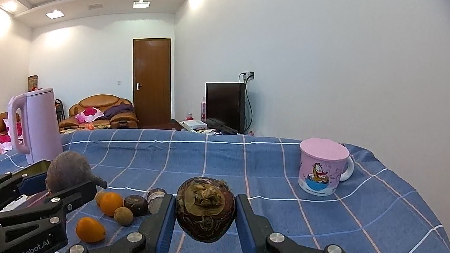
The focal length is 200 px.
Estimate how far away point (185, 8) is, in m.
3.184
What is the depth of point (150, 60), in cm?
404.3
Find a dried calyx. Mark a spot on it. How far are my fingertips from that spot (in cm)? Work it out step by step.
Where the fingertips would meet: at (204, 202), depth ≈ 12.9 cm
Dried calyx: at (205, 208), depth ≈ 10.6 cm
Forward = object depth - fingertip depth = 10.6 - 12.9 = -2.3 cm
Right of the fingertips ≈ 0.0 cm
Down from the fingertips ≈ -0.3 cm
Distance = √(forward² + right² + down²) = √((-2.3)² + 0.0² + (-0.3)²) = 2.3 cm
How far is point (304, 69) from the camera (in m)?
1.099
